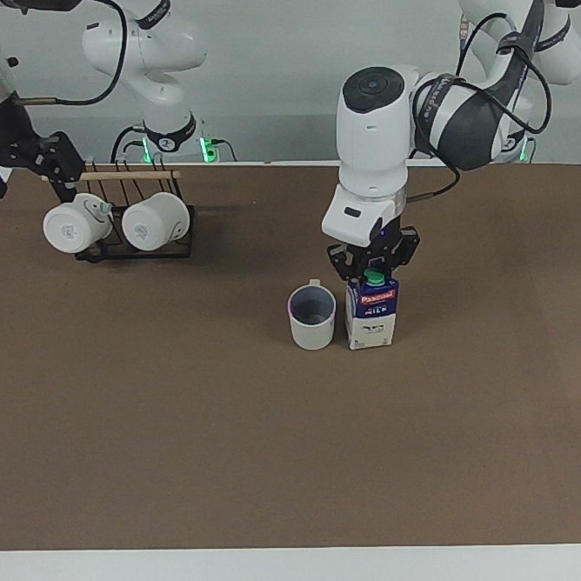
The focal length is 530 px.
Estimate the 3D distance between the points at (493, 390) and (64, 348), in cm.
76.6
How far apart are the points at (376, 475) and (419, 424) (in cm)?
11.2
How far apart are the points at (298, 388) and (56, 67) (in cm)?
140.9
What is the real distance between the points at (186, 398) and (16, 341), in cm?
34.1
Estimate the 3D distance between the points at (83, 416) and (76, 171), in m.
0.445
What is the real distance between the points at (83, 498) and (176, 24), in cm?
88.1
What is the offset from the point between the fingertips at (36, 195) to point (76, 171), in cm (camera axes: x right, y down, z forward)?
8.0, -2.2, -5.3
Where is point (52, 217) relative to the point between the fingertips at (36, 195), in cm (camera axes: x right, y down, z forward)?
-10.5, 0.8, 23.5
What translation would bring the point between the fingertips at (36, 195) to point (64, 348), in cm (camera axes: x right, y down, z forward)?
-9.3, 24.1, 25.3
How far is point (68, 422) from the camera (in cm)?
88.4
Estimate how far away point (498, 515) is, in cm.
81.0
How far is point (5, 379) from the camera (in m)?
0.924
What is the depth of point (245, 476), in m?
0.840
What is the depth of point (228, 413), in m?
0.897
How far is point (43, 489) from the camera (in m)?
0.821
